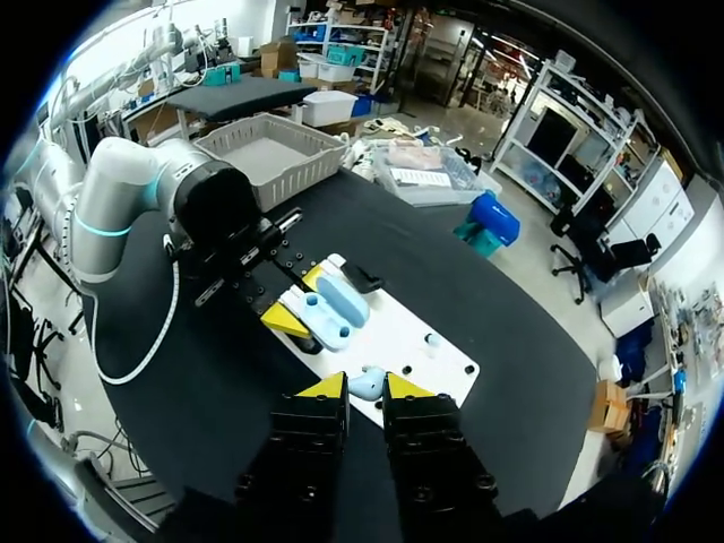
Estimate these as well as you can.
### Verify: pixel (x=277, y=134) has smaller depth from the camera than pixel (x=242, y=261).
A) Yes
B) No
B

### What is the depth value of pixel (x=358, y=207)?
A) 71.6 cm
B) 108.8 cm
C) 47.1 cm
C

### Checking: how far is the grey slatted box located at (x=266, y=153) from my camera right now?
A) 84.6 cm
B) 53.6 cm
B

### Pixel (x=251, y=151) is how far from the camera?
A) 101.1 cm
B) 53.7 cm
B

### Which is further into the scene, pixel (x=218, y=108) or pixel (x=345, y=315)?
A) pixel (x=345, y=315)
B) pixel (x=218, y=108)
B

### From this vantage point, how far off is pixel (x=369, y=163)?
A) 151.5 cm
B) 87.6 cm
B

